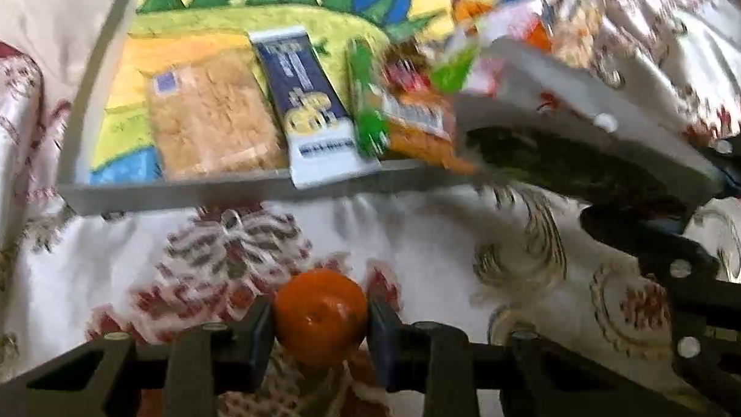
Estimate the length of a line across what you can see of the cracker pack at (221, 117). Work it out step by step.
Physical size ≈ 7.4 cm
Edge pixels: (155, 140), (267, 103)
Size in the image = √((267 - 155)² + (140 - 103)²) = 118 px
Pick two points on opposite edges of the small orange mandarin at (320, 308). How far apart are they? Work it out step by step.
Physical size ≈ 3.4 cm
Edge pixels: (317, 268), (325, 369)
Size in the image = √((325 - 317)² + (369 - 268)²) = 101 px
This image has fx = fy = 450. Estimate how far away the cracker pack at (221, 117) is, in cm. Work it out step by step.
Depth = focal length × physical size / size in the image = 450 × 7.4 / 118 = 28.2 cm
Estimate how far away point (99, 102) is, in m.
0.297
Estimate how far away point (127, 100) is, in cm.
30.8
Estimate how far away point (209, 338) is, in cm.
9.7
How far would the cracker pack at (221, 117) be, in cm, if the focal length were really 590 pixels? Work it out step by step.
Depth = focal length × physical size / size in the image = 590 × 7.4 / 118 = 37.0 cm
